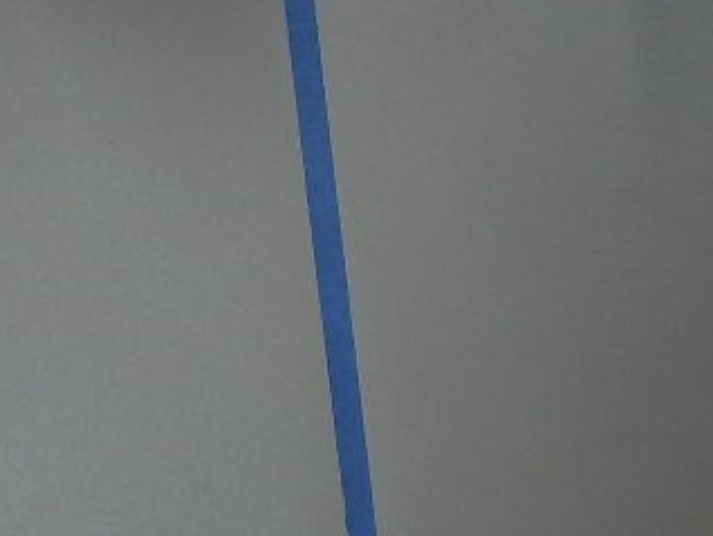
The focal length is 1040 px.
How far from the camera would you say point (182, 456) is? Report lengths in meters.
Its depth is about 0.350 m.

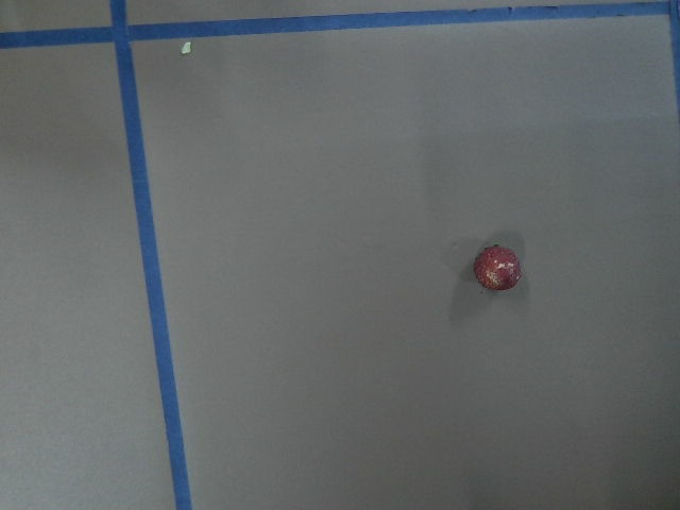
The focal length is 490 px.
How far from the camera would you say point (376, 486) is? Report lengths in meters.
Its depth is about 0.347 m.

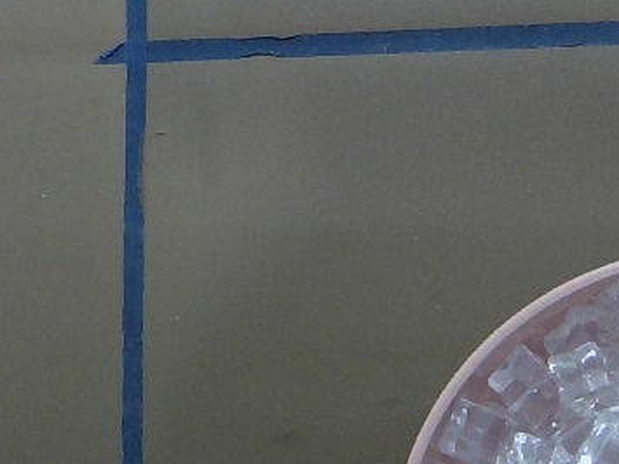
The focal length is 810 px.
How far from the camera would you say point (503, 44) is? Report lengths in meters.
Its depth is about 0.340 m.

